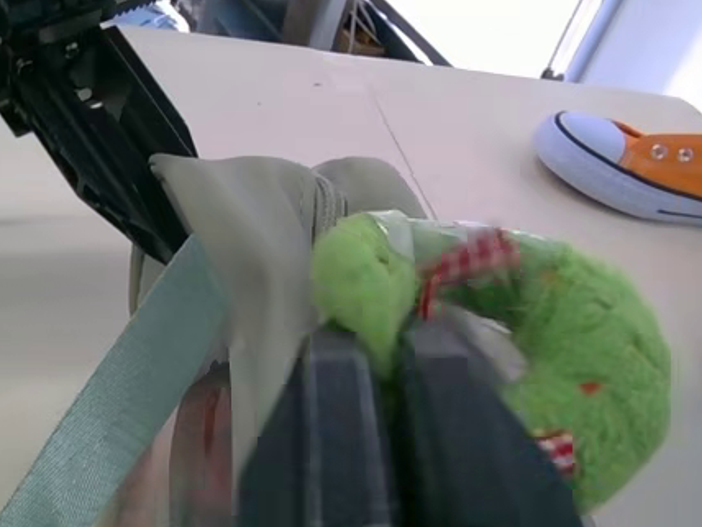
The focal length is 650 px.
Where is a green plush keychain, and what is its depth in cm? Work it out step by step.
Location: (596, 383)
Endpoints: (342, 221), (664, 433)
Apparent size = sqrt((664 - 342)^2 + (433 - 221)^2) = 386 px
Real size ≈ 5.6 cm
Distance from the camera = focal length * real size / apparent size = 650 * 5.6 / 386 = 9.4 cm
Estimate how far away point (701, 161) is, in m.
0.457
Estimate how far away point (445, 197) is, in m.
0.460
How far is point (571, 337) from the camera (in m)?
0.100
